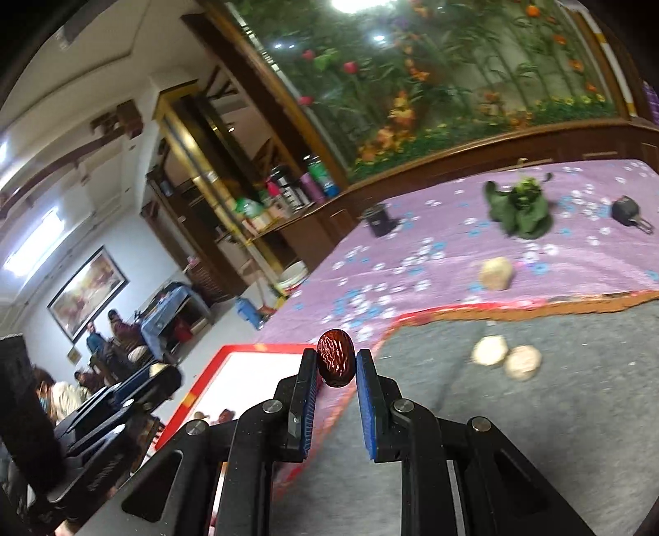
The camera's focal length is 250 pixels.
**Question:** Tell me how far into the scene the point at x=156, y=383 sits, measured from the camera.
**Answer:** Approximately 13.7 cm.

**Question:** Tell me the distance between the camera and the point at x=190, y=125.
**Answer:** Approximately 169.4 cm.

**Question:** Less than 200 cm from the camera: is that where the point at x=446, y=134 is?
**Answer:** Yep.

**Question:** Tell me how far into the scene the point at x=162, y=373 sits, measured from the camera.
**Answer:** Approximately 14.4 cm.

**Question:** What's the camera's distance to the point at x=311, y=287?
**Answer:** Approximately 56.2 cm.

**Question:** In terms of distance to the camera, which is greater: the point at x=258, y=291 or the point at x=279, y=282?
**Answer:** The point at x=258, y=291.

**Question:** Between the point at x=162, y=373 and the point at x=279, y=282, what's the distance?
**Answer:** Approximately 217.3 cm.

